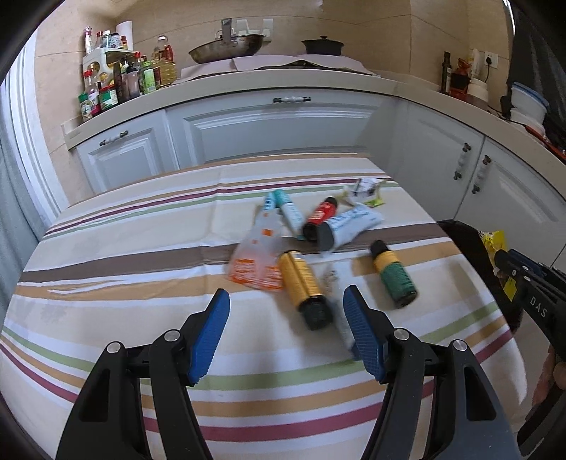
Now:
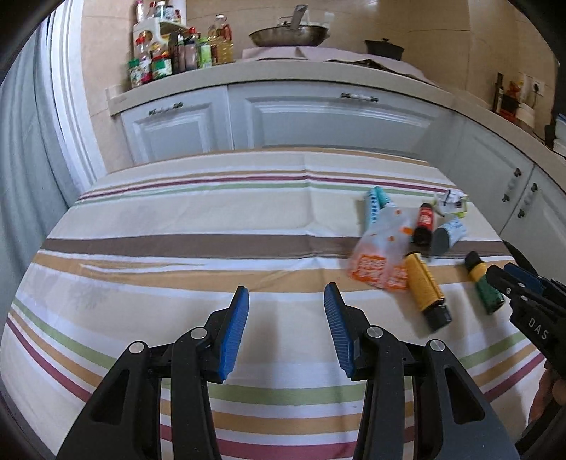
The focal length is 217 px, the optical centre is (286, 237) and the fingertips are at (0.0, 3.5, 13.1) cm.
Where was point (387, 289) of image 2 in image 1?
[264, 289]
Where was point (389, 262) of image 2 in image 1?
[259, 263]
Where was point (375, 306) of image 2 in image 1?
[254, 306]
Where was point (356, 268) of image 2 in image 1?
[233, 272]
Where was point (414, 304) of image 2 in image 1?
[289, 302]
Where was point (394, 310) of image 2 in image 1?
[272, 309]
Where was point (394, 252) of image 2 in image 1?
[261, 254]
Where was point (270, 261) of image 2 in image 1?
[169, 272]
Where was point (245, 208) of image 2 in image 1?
[161, 228]
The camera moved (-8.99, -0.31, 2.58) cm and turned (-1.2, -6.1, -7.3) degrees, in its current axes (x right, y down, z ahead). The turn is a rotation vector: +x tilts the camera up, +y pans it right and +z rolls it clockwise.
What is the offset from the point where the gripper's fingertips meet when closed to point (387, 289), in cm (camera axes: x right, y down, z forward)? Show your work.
Match in image 1: (264, 289)
Lens distortion: too large to triangulate
Depth by eye: about 16.6 cm
Right of the camera: about 8.6 cm
Down from the camera: about 4.4 cm
From the fingertips = (right, down, depth) - fingertips = (8.6, 4.4, 16.6) - (0.0, 3.5, 13.1) = (8.6, 0.9, 3.5) cm
Between the fingers? no
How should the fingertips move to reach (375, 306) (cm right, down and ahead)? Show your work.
Match in image 1: (254, 306)
Lens distortion: too large to triangulate
Depth by eye: about 15.5 cm
Right of the camera: about 7.0 cm
Down from the camera: about 5.5 cm
From the fingertips = (right, down, depth) - fingertips = (7.0, 5.5, 15.5) - (0.0, 3.5, 13.1) = (7.0, 2.0, 2.4) cm
Between the fingers? no
